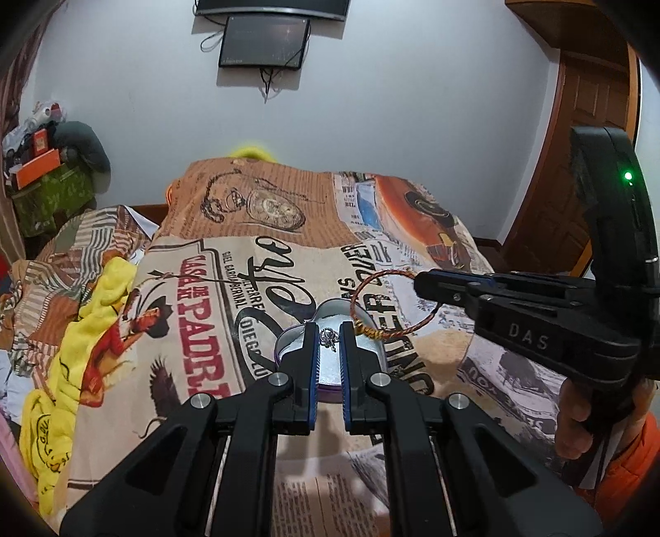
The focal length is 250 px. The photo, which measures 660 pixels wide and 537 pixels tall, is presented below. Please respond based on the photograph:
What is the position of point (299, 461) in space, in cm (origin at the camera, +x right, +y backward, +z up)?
(-2.4, -15.5, -15.3)

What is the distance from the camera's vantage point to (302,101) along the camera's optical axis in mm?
1085

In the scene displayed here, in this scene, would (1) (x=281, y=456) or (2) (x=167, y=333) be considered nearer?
(1) (x=281, y=456)

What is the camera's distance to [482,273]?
0.52 meters

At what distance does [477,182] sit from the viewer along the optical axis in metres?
1.58

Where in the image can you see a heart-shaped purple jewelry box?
(374, 346)

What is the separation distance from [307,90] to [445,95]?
826 millimetres

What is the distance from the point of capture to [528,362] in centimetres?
26.4

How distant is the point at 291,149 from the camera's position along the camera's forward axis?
123.8cm

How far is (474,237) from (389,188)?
1607mm

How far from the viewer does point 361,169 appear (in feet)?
4.56

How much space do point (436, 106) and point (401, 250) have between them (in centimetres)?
127.1

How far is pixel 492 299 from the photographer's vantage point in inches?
3.67

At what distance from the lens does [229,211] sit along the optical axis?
1.513 ft

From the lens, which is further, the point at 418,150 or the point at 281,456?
the point at 418,150

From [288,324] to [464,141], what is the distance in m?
1.69

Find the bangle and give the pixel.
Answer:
[391, 303]

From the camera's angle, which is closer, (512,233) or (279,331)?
(279,331)

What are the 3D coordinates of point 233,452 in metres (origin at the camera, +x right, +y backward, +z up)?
(-0.024, -0.047, -0.046)
